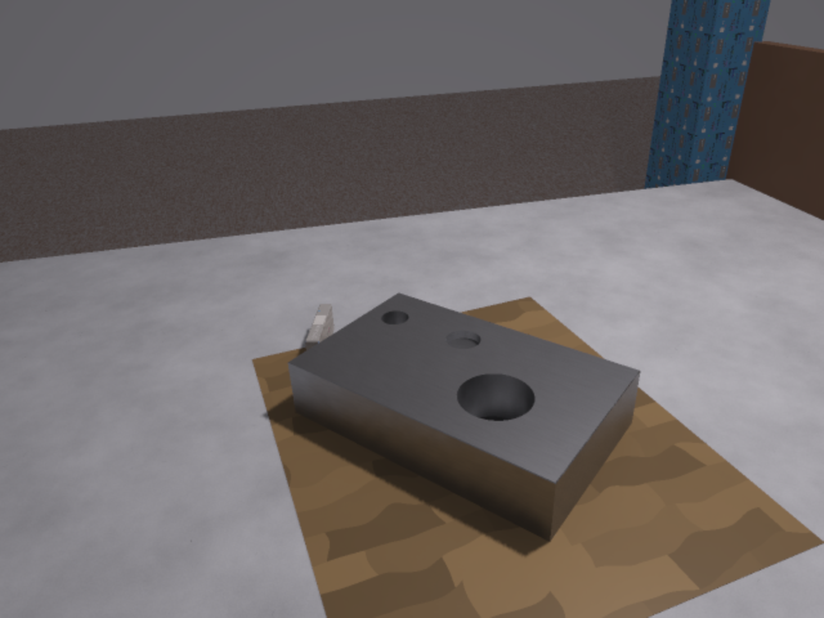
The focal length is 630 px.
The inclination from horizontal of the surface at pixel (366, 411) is 90°.
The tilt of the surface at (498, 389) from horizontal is 90°.
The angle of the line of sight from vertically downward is 61°.
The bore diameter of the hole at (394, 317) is 21 mm.
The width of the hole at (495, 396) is 49 mm.
